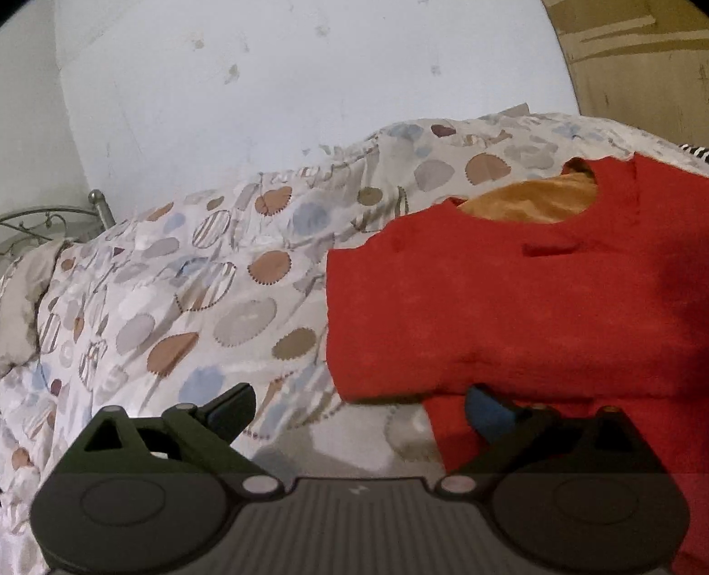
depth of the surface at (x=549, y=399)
Approximately 0.126 m
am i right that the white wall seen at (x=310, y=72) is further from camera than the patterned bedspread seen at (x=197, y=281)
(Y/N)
Y
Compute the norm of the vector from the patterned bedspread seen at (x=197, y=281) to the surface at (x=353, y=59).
Approximately 1.175 m
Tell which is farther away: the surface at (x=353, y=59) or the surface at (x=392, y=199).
The surface at (x=353, y=59)
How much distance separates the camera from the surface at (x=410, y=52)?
Approximately 1.094 m
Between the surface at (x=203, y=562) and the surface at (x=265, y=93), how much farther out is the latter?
Approximately 1.153 m
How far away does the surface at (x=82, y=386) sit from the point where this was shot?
Approximately 0.306 m
